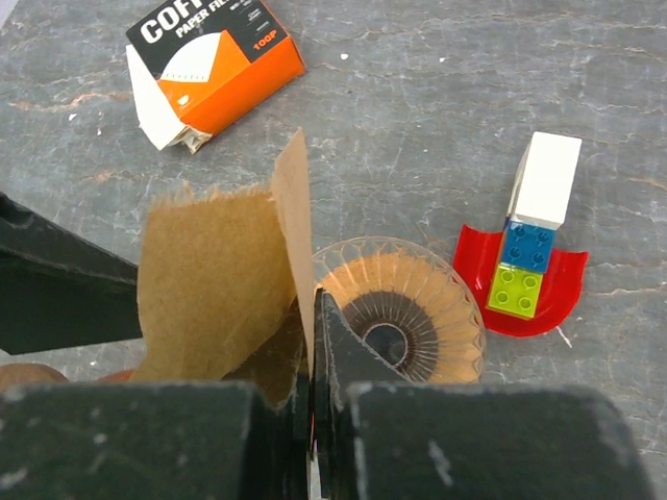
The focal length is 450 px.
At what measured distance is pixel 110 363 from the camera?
0.433m

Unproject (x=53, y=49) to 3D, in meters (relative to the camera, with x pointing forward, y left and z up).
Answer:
(0.548, 0.349, 0.250)

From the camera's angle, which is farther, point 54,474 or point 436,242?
point 436,242

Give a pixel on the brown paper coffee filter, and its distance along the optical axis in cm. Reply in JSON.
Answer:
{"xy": [214, 281], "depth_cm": 10.8}

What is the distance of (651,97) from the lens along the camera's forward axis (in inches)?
15.53

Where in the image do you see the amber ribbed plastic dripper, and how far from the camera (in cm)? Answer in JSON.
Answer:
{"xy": [406, 311], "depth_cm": 25.0}

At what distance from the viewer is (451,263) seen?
39.3 centimetres

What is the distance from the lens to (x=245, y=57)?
41.8 cm

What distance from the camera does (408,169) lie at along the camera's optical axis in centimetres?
42.1

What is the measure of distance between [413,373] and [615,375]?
207mm

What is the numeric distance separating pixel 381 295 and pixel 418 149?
0.701ft

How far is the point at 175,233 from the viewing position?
0.105m

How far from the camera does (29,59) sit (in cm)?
55.2

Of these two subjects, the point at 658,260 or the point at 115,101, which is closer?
the point at 658,260

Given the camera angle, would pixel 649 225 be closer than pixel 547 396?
No

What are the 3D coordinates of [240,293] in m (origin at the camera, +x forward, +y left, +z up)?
(0.109, 0.023, -0.011)

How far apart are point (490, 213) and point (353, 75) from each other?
19.4 centimetres

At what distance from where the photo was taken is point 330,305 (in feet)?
0.420

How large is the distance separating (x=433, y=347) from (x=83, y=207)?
1.366 feet
